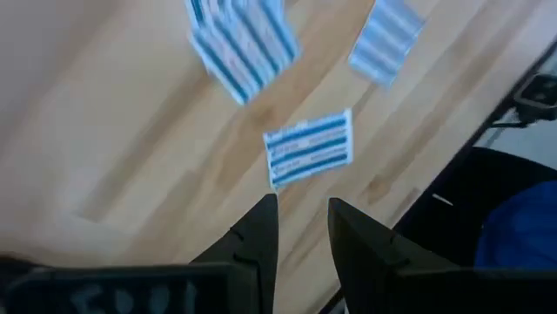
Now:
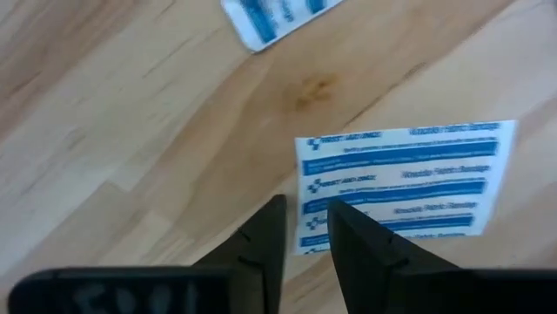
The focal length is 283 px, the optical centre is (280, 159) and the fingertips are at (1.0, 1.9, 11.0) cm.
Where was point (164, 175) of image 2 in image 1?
[208, 169]
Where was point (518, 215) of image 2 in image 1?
[367, 149]
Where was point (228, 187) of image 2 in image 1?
[237, 162]
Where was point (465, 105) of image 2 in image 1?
[329, 105]
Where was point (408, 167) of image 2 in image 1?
[311, 136]
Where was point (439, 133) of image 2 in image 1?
[320, 120]
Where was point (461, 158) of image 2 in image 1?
[333, 128]
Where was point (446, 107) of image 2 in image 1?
[321, 108]
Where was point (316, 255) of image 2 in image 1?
[281, 186]
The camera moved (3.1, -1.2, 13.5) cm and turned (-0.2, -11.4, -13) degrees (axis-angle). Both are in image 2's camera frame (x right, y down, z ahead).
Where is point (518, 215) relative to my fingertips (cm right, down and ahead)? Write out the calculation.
Match in image 1: (367, 149)
Lens distortion: small
Corrected for the turn = (367, 149) rotated by (0.2, 11.4, 13) degrees = (433, 175)
Disparity in x = 433 - 518 = -85 px
Pixels from centre = 433 - 280 = 153 px
Depth = (focal length * move right - pixels from centre * move ahead) / disparity = (283 * 3.1 - 153 * 13.5) / (-85) = (877.3 - 2065.5) / (-85) = -1188.2 / (-85) = 14.0 cm
Right of the camera = (x - centre x) * depth / focal length = (518 - 280) * 14.0 / 283 = 11.8 cm
Down from the camera = (y - centre y) * depth / focal length = (215 - 159) * 14.0 / 283 = 2.8 cm
Offset = (right, down, depth) - fingertips = (11.8, 2.8, 14.0) - (1.0, 1.9, 11.0) = (10.8, 0.9, 3.0) cm
Between the fingers? no
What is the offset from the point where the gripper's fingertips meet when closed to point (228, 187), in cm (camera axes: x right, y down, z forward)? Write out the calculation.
Match in image 1: (237, 162)
Lens distortion: small
Corrected for the turn = (237, 162) rotated by (0.2, 11.4, 13) degrees = (294, 158)
Disparity in x = 294 - 228 = 66 px
Pixels from centre = 294 - 280 = 14 px
Depth = (focal length * move right - pixels from centre * move ahead) / disparity = (283 * 3.1 - 14 * 13.5) / 66 = (877.3 - 189) / 66 = 688.3 / 66 = 10.4 cm
Right of the camera = (x - centre x) * depth / focal length = (228 - 280) * 10.4 / 283 = -1.9 cm
Down from the camera = (y - centre y) * depth / focal length = (187 - 159) * 10.4 / 283 = 1.0 cm
Offset = (right, down, depth) - fingertips = (-1.9, 1.0, 10.4) - (1.0, 1.9, 11.0) = (-2.9, -0.9, -0.6) cm
Between the fingers? maybe
